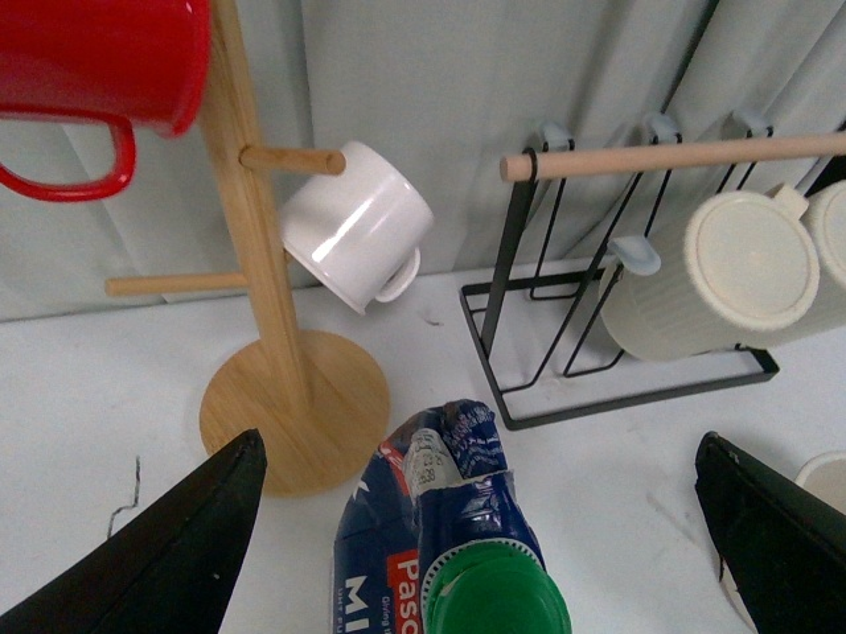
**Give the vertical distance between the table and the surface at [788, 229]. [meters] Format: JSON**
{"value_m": 0.166}

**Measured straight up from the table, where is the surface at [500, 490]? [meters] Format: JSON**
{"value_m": 0.213}

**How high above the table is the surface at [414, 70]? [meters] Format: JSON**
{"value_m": 0.200}

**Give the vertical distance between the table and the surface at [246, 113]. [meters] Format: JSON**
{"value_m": 0.229}

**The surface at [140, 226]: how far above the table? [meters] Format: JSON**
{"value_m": 0.107}

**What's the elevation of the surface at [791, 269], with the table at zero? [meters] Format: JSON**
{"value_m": 0.157}

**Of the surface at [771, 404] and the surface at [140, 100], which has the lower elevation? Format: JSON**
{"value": "surface at [771, 404]"}

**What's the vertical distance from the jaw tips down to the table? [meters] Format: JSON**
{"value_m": 0.242}

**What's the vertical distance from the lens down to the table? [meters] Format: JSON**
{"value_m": 0.334}

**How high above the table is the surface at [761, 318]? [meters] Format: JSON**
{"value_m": 0.147}

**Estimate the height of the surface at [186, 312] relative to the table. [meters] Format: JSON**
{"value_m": 0.000}

